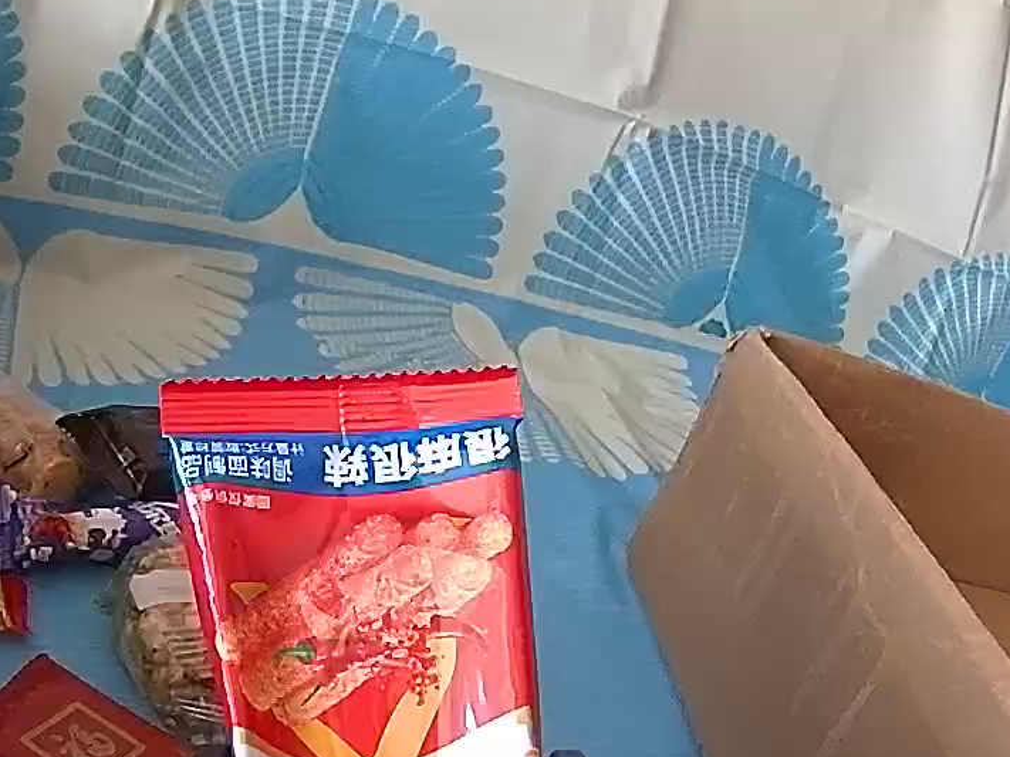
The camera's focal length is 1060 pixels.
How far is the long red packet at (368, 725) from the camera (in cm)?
16.0
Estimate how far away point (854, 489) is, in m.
0.33
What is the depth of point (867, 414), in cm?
46.3
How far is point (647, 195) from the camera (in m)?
0.66
